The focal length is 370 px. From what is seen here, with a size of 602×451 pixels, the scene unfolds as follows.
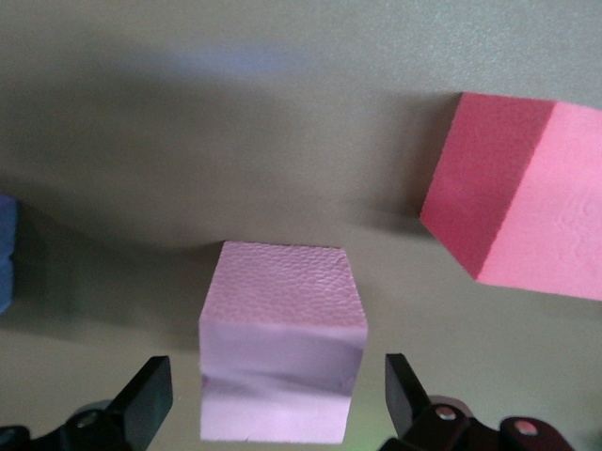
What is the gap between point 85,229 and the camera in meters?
0.169

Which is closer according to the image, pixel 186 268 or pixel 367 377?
pixel 186 268

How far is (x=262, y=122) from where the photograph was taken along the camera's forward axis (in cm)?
15.3

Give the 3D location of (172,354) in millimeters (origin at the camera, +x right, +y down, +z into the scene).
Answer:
(-72, 71, 200)

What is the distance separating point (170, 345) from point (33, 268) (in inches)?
3.04

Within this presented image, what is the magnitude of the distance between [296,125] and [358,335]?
0.289 ft

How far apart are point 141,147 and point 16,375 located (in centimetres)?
15.6

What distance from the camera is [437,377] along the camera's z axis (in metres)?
0.214

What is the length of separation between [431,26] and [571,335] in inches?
7.31

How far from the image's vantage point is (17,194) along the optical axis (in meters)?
0.161

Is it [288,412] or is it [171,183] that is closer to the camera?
[288,412]

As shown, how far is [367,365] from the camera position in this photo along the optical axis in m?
0.208

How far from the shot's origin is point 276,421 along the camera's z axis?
0.135 metres

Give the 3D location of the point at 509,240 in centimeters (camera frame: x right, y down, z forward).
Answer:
(6.3, 0.4, 11.1)

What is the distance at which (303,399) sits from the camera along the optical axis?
0.131 m

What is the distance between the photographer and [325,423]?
0.137 m

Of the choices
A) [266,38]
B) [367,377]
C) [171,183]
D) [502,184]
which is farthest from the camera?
[367,377]
